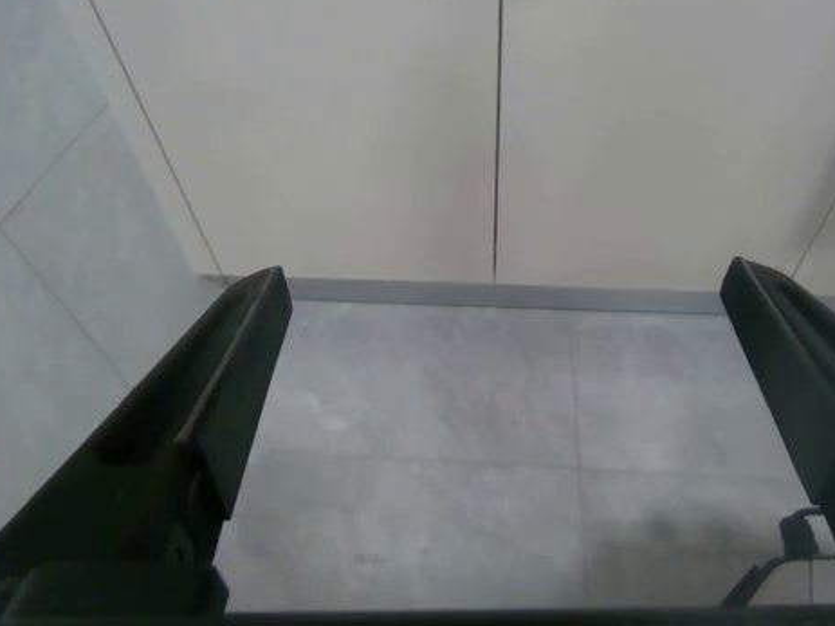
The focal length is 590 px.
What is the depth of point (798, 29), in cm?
57.1
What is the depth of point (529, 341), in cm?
96.0
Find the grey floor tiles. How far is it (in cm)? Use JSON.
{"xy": [486, 426], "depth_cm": 86.3}
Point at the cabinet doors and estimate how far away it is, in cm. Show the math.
Location: (323, 123)
Edges: (154, 128), (495, 128)
Apparent size = 495 - 154 = 341 px
Physical size ≈ 41.0 cm
Depth = focal length × physical size / apparent size = 590 × 41.0 / 341 = 70.9 cm
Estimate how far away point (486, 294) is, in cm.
98.8
